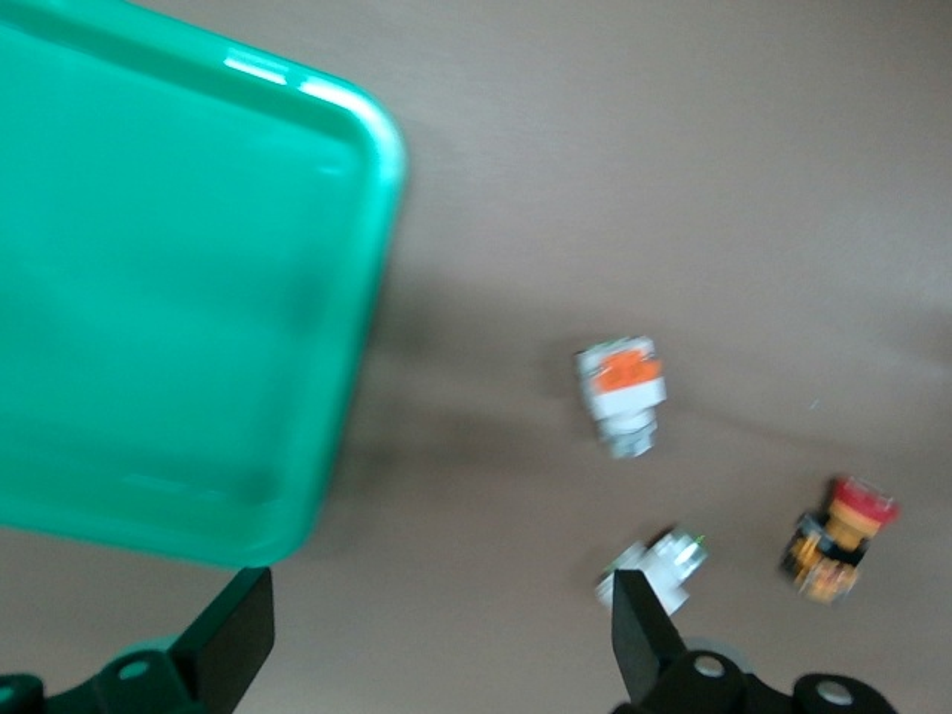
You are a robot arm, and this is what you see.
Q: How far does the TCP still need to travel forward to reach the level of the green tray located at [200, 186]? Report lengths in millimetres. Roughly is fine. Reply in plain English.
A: I'd say 142mm.
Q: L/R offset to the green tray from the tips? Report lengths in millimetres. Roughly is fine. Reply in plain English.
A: It comes to 134mm to the left.
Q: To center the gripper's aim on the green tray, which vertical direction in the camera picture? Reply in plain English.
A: Direction: up.
